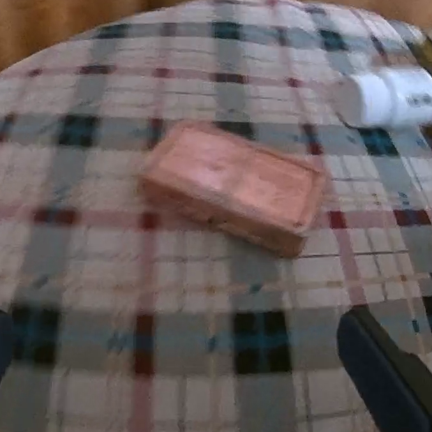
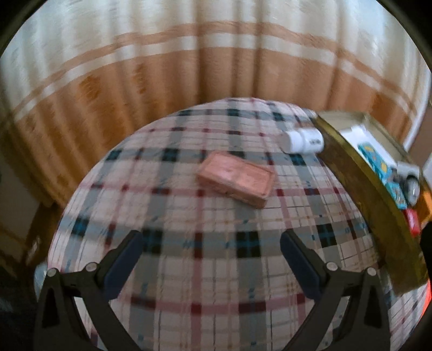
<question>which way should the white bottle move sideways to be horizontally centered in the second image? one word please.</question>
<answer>left</answer>
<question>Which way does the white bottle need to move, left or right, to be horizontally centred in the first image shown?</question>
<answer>left</answer>
